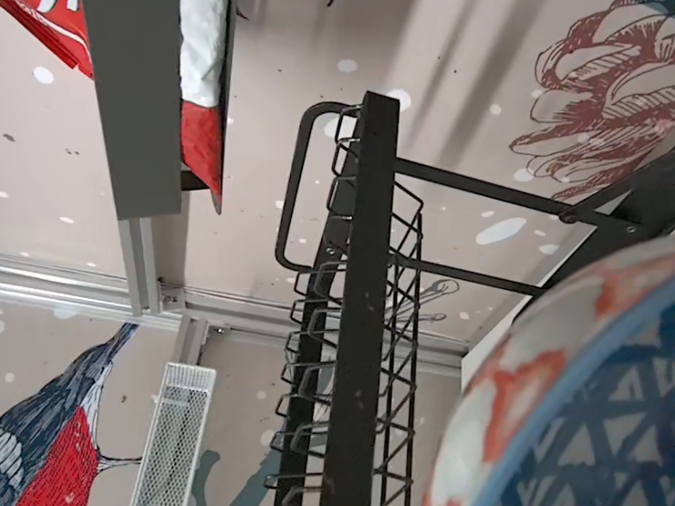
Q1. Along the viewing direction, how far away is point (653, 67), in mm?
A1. 439 mm

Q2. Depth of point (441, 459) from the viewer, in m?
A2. 0.094 m

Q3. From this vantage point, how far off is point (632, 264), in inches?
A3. 3.5 in

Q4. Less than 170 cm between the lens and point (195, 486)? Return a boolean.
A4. true

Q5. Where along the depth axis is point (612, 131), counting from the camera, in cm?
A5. 49.7 cm

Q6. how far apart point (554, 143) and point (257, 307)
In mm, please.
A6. 456 mm

